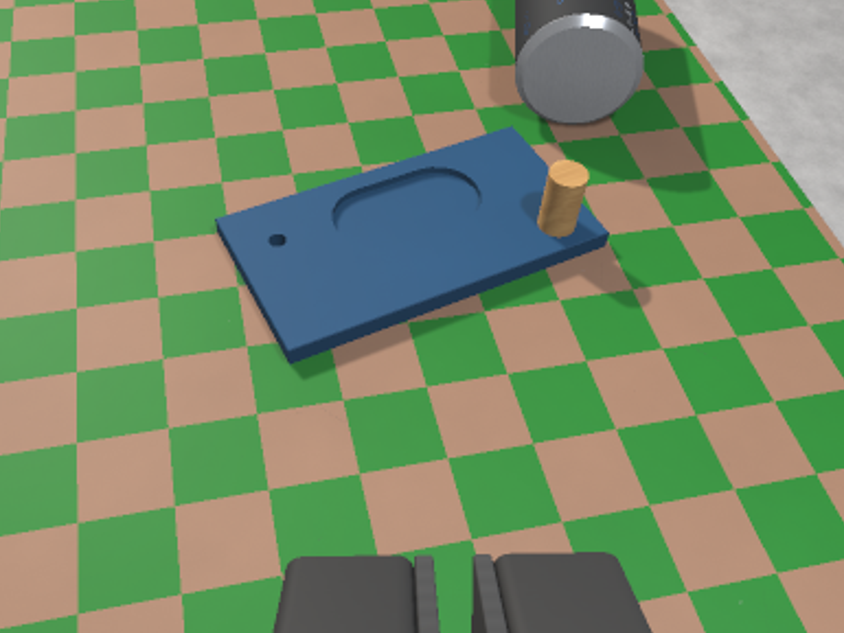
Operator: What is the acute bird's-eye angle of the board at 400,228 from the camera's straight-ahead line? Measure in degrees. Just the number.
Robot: 58
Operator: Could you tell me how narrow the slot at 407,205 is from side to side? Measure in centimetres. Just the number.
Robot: 4
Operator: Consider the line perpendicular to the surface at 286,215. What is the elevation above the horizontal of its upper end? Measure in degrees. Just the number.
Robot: 90
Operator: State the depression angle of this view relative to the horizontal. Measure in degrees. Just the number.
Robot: 50
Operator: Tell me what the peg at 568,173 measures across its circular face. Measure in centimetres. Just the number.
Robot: 2
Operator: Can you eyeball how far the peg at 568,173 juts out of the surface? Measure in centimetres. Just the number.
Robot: 3
